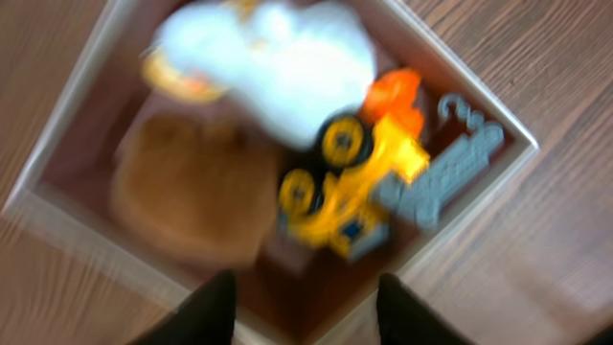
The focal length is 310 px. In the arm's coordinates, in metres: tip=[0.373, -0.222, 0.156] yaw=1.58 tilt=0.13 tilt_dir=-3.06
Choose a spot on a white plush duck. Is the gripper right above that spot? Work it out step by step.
White plush duck: pixel (290, 56)
Going straight down, the gripper lands at: (307, 177)
Gap right in the picture ~ -0.009 m
Gap up in the picture ~ 0.067 m
Picture right, in the arm's axes = (cos(yaw), sin(yaw)) = (cos(1.58), sin(1.58)) = (-0.009, 1.000)
Picture up, in the arm's axes = (-sin(yaw), cos(yaw)) = (-1.000, -0.009)
Move = gap right * picture right + gap up * picture up = -0.009 * (-0.009, 1.000) + 0.067 * (-1.000, -0.009) = (-0.067, -0.010) m
Goal = tip + move = (0.373, -0.222) + (-0.067, -0.010) = (0.306, -0.232) m
Length of the move = sqrt((-0.067)**2 + (-0.010)**2) = 0.068 m
Lined up (within 0.02 m)? 0.068 >= 0.02, so no
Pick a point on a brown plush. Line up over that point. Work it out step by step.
Brown plush: pixel (196, 178)
Going straight down, the gripper lands at: (307, 177)
Gap right in the picture ~ -0.064 m
Gap up in the picture ~ 0.001 m
Picture right, in the arm's axes = (cos(yaw), sin(yaw)) = (cos(1.58), sin(1.58)) = (-0.009, 1.000)
Picture up, in the arm's axes = (-sin(yaw), cos(yaw)) = (-1.000, -0.009)
Move = gap right * picture right + gap up * picture up = -0.064 * (-0.009, 1.000) + 0.001 * (-1.000, -0.009) = (0.000, -0.064) m
Goal = tip + move = (0.373, -0.222) + (0.000, -0.064) = (0.373, -0.286) m
Length of the move = sqrt(0.000**2 + (-0.064)**2) = 0.064 m
Lined up to begin with (within 0.02 m)? 0.064 >= 0.02, so no
